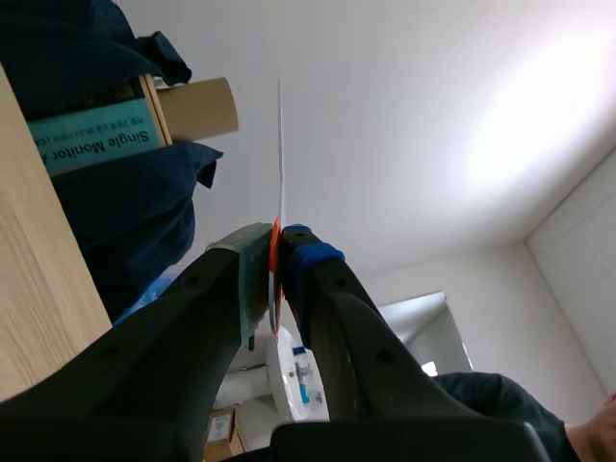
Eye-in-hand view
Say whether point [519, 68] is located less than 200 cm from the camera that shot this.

yes

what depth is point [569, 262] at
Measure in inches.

approx. 87 in

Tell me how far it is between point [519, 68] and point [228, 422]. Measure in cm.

approx. 205 cm

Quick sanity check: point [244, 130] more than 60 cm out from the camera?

yes

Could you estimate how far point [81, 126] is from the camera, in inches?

approx. 18 in

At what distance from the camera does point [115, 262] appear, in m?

approx. 0.54 m

